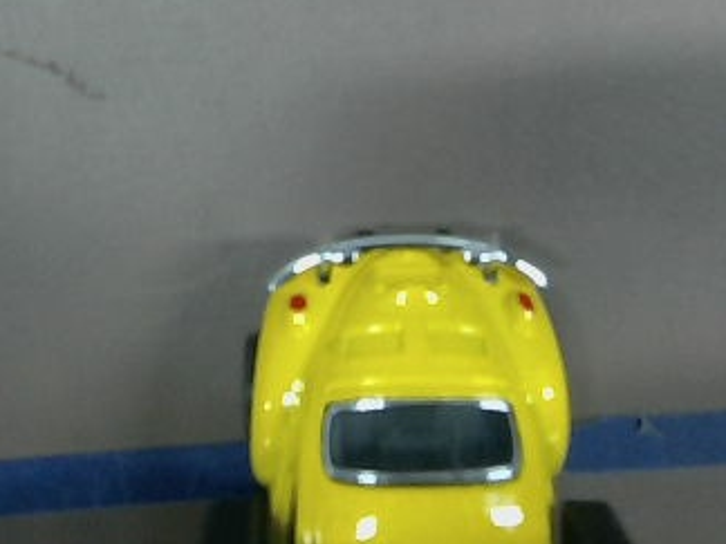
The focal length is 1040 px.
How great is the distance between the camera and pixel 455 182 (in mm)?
175

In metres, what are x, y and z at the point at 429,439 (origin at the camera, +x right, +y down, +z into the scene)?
(0.009, 0.023, 0.144)

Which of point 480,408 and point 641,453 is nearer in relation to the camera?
point 480,408

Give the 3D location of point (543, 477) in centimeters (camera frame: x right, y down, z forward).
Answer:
(2.5, 2.8, 14.6)

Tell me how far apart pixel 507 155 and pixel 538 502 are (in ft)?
0.194

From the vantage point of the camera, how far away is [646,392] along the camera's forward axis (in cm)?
18.6

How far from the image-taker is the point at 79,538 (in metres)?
0.185

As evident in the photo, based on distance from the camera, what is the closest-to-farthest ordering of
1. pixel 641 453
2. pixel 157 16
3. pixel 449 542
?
pixel 449 542
pixel 157 16
pixel 641 453

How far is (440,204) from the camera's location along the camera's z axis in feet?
0.576

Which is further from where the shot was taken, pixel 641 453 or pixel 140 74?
pixel 641 453

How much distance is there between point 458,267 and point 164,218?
5.0cm

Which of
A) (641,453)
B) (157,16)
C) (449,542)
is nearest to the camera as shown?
(449,542)

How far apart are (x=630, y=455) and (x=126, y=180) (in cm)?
10.1

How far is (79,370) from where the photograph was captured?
0.178 metres

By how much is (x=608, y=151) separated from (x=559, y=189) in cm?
1.0

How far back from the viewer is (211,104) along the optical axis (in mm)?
169

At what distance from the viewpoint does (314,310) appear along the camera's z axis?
15.6 centimetres

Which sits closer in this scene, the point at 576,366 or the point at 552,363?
the point at 552,363

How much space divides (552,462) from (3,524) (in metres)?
0.097

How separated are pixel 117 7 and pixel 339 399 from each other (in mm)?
73

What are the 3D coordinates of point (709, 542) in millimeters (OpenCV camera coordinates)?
(62, 49, 194)

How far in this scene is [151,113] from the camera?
168 mm

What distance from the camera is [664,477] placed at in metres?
0.190
